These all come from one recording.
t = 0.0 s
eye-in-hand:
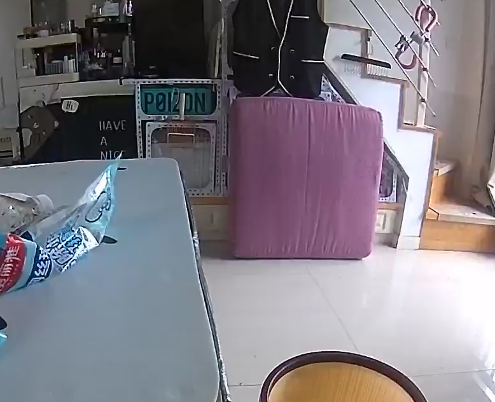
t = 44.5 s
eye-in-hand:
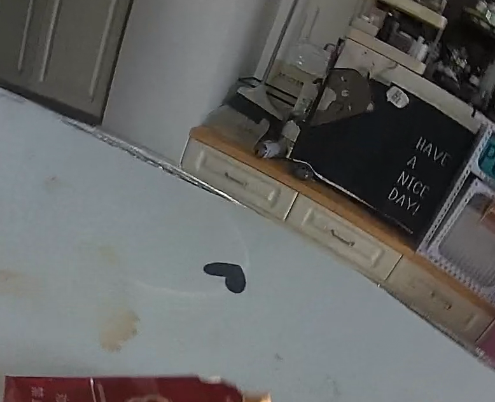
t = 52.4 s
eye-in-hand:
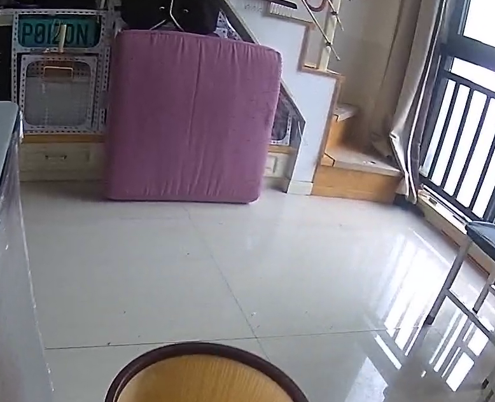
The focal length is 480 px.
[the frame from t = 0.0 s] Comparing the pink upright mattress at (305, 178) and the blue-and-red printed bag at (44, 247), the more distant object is the pink upright mattress.
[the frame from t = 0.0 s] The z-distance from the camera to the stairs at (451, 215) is 266 centimetres.
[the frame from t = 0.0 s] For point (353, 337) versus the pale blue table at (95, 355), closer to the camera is the pale blue table at (95, 355).
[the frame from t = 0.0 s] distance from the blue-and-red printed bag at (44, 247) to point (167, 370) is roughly 17 centimetres
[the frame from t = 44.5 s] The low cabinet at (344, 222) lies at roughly 187 centimetres from the camera.
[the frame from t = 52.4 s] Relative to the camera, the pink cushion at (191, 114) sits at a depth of 204 centimetres.
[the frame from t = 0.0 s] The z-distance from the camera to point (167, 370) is 26 centimetres.
